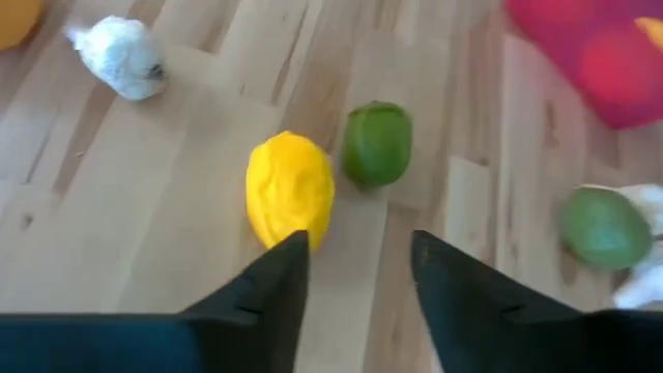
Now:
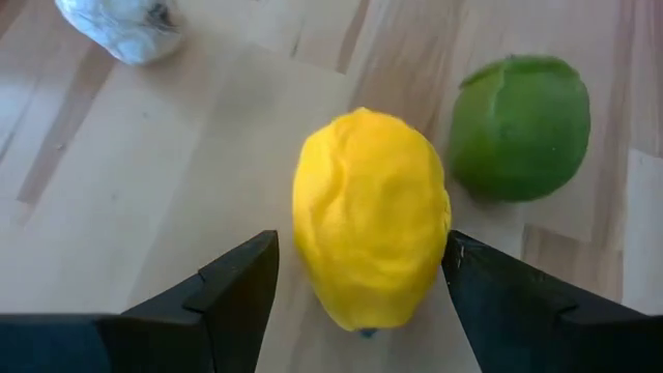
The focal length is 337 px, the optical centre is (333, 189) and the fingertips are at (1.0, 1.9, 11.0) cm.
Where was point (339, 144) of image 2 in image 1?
[272, 153]
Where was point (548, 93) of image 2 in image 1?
[388, 125]
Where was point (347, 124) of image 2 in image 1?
[276, 141]
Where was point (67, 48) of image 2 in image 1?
[79, 85]
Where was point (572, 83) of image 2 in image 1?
[402, 119]
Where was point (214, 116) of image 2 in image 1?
[189, 134]
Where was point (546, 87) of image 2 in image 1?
[387, 121]
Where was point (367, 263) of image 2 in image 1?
[288, 217]
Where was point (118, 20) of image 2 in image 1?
[130, 75]
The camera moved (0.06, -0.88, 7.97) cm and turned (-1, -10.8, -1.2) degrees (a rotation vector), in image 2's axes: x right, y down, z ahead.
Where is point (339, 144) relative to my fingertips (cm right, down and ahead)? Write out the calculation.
In image 1: (272, 153)
Lens distortion: small
Without the rotation = (272, 153) rotated by (1, 10.8, 1.2) degrees = (337, 147)
Shift in y = 147 - 144 = 3 px, too small to triangulate
Estimated depth ≈ 9.4 cm
Right of the camera = (x - centre x) × depth / focal length = (339 - 333) × 9.4 / 337 = 0.2 cm
Down from the camera = (y - centre y) × depth / focal length = (144 - 189) × 9.4 / 337 = -1.3 cm
Offset = (right, down, depth) - fingertips = (0.2, -1.3, 9.4) - (1.0, 1.9, 11.0) = (-0.8, -3.2, -1.6) cm
Between the fingers? no
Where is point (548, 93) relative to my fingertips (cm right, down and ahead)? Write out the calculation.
In image 1: (388, 125)
Lens distortion: small
Without the rotation = (388, 125) rotated by (1, 10.8, 1.2) degrees = (458, 117)
Shift in x = 458 - 548 = -90 px
Pixels from centre = 458 - 333 = 125 px
Depth = (focal length × move right - pixels from centre × move ahead) / shift = (337 × 0.06 - 125 × 7.97) / (-90) = (20.22 - 996.25) / (-90) = -976.03 / (-90) = 10.8 cm
Right of the camera = (x - centre x) × depth / focal length = (548 - 333) × 10.8 / 337 = 6.9 cm
Down from the camera = (y - centre y) × depth / focal length = (93 - 189) × 10.8 / 337 = -3.1 cm
Offset = (right, down, depth) - fingertips = (6.9, -3.1, 10.8) - (1.0, 1.9, 11.0) = (5.9, -5.0, -0.2) cm
Between the fingers? no
